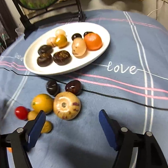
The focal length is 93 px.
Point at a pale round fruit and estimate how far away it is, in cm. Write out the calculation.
Pixel: (67, 105)
Edge pixels: (60, 118), (72, 93)
Apparent size = √((72 - 60)² + (118 - 93)²) = 28 px
Real size ≈ 4.4 cm
Depth = focal length × real size / apparent size = 93 × 4.4 / 28 = 14.6 cm
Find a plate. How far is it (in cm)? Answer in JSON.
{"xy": [104, 48], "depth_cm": 17.5}
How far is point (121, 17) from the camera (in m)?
0.29
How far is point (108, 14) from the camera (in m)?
0.34
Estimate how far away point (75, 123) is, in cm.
14.6
